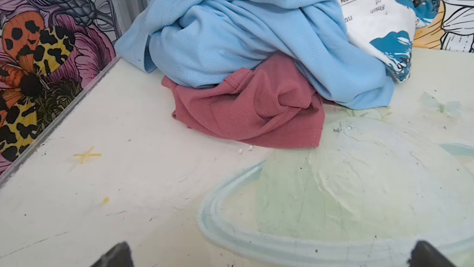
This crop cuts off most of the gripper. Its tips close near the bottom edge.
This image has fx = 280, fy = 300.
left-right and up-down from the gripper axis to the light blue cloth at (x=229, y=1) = 38 millimeters left and 48 millimeters up
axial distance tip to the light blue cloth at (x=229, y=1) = 207 millimeters
